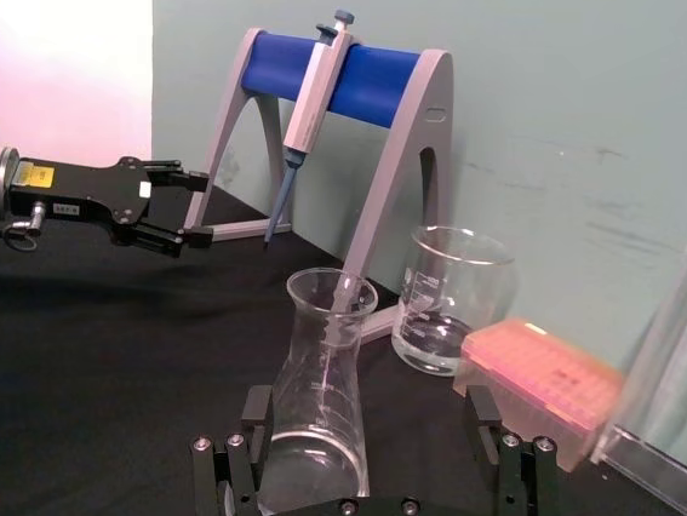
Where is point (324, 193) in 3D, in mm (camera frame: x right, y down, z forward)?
(-27, -91, 670)

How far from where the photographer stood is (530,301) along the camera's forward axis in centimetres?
46.1

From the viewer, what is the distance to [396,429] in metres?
0.37

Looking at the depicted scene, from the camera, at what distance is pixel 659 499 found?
340 mm

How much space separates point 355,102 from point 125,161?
0.704 feet

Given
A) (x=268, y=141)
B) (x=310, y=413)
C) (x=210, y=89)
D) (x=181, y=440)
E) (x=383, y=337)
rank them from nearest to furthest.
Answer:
(x=310, y=413), (x=181, y=440), (x=383, y=337), (x=268, y=141), (x=210, y=89)

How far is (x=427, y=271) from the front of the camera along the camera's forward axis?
1.353 ft

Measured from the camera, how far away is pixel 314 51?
44.9 centimetres

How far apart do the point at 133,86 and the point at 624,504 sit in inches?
43.34

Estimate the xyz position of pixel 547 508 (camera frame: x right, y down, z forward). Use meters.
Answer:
(0.052, 0.064, 0.121)

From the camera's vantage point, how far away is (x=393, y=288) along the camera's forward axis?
0.59m

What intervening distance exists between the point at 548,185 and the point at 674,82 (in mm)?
121

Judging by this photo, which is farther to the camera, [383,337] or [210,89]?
[210,89]

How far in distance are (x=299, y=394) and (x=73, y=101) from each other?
0.99m

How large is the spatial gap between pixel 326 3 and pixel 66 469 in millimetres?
578

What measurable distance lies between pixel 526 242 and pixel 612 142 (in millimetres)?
116

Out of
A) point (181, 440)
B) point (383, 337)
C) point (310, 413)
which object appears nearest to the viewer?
point (310, 413)

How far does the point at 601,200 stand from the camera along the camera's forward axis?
1.305 ft

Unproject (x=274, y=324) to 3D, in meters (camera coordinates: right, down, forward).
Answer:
(-0.069, 0.066, 0.478)

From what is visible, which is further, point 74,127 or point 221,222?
point 74,127

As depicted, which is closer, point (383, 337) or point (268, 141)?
point (383, 337)

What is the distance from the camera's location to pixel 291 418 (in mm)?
228

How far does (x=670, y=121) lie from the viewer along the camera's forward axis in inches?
13.86
